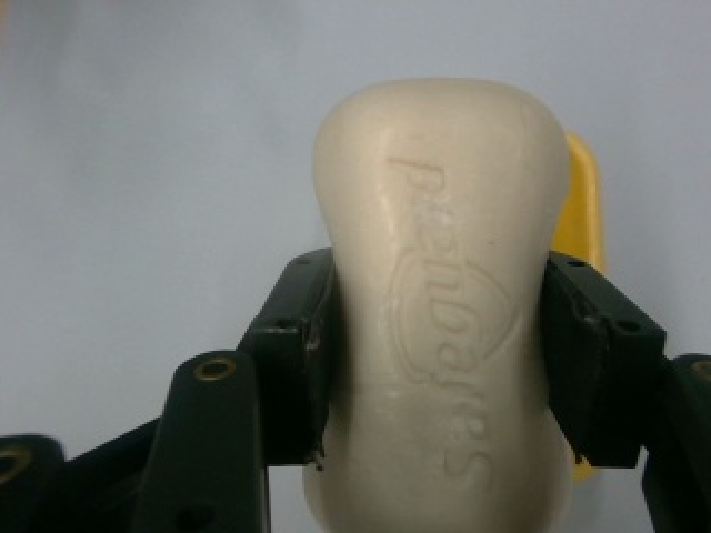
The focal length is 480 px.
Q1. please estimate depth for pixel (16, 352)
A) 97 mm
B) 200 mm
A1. B)

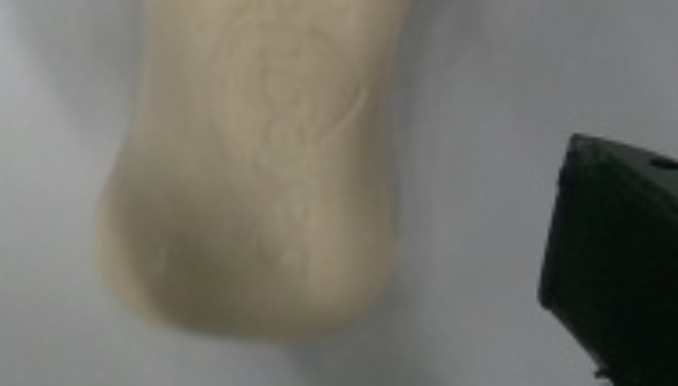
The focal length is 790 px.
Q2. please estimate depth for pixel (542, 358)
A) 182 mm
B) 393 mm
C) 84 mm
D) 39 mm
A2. A)

